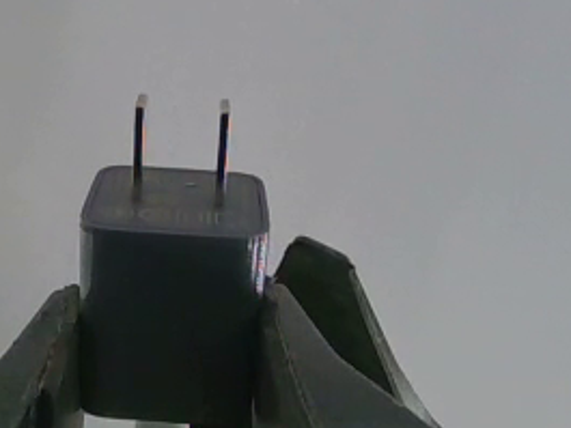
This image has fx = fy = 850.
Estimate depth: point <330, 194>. 0.742 m
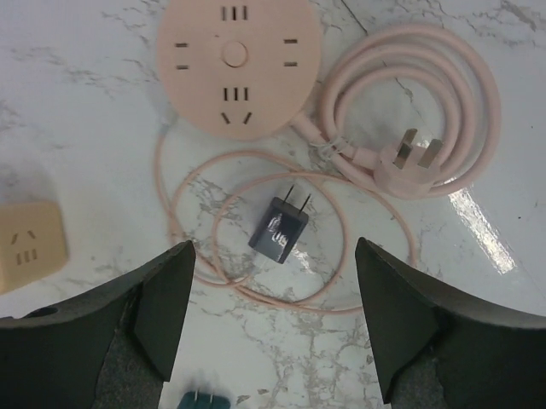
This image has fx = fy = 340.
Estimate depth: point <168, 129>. 0.241 m
